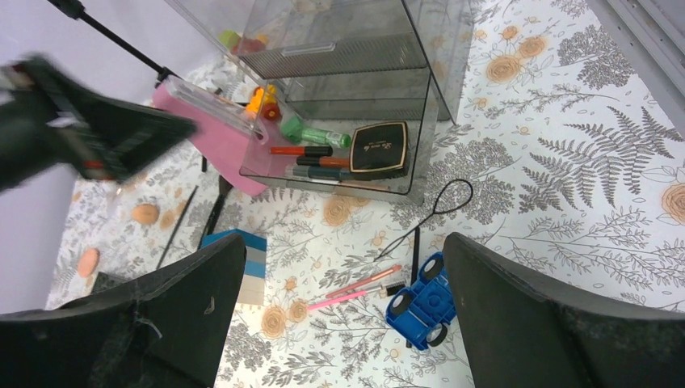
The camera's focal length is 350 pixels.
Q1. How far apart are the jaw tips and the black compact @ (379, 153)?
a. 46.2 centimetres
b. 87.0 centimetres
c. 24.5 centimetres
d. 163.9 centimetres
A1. c

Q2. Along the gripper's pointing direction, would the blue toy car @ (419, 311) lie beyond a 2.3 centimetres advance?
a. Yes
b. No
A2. a

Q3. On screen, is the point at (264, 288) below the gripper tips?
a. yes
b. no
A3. a

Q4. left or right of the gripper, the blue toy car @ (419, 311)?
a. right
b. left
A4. a

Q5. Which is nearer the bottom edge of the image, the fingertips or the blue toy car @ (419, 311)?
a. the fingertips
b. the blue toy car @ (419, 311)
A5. b

